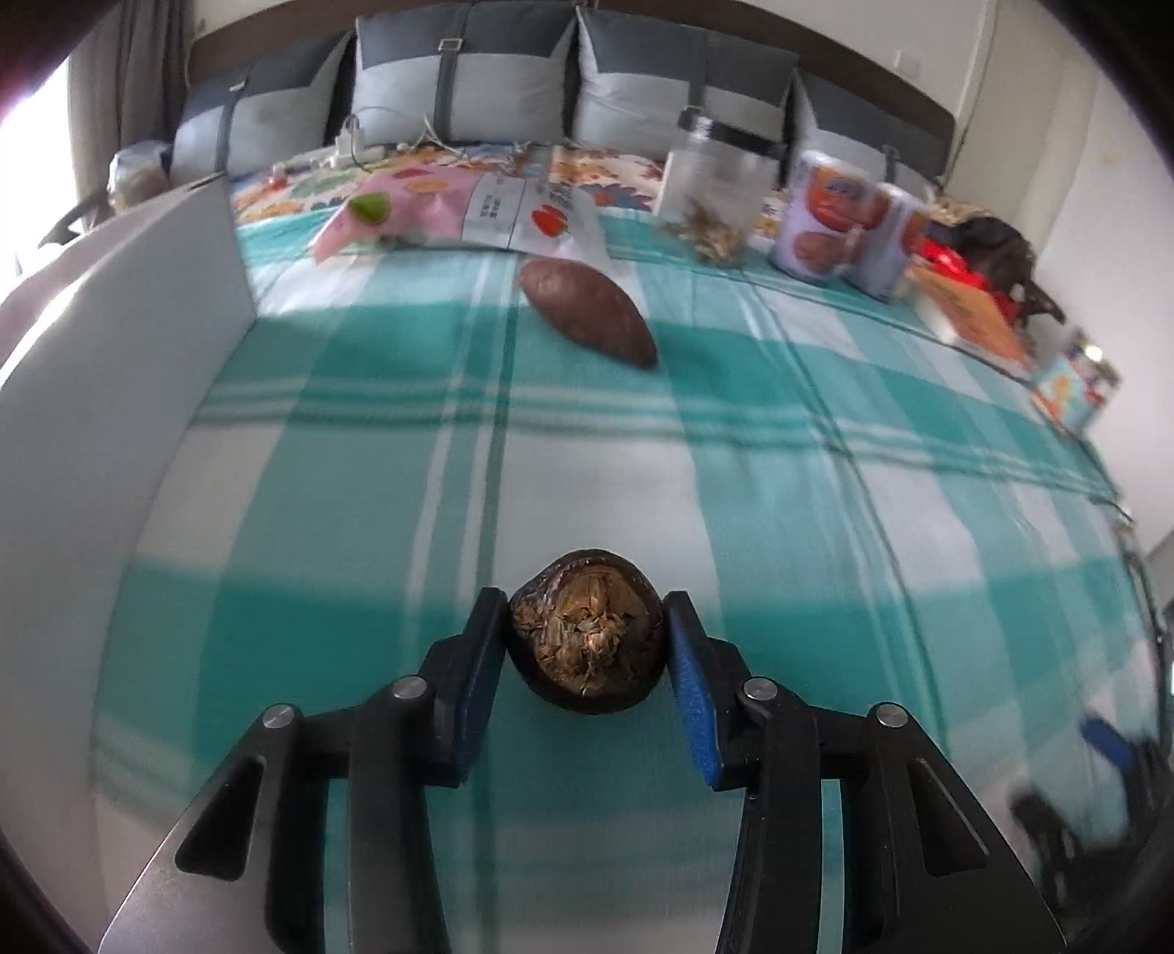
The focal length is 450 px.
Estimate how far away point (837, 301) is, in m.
0.331
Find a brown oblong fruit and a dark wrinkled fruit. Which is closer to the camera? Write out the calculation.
Brown oblong fruit: pixel (577, 299), depth ≈ 20.9 cm
Dark wrinkled fruit: pixel (588, 643), depth ≈ 9.1 cm
Compare the depths: 9.1 < 20.9
Answer: dark wrinkled fruit
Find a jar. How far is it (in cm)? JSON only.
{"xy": [719, 170], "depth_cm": 27.3}
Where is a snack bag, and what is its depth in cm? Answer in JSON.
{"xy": [417, 203], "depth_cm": 25.0}
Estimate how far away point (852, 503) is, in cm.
18.6
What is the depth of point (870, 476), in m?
0.199
